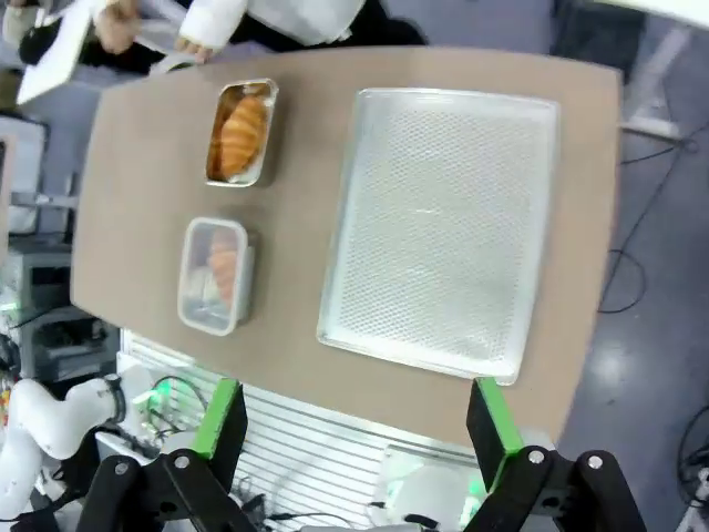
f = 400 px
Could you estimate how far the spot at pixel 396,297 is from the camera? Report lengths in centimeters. 59.6
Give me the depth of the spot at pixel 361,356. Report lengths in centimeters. 61.9
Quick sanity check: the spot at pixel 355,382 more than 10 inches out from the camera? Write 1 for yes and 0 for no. 1
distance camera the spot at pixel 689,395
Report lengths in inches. 42.8
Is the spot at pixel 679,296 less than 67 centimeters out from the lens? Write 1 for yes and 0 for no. 0
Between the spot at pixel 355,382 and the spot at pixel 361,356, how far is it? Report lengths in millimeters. 46
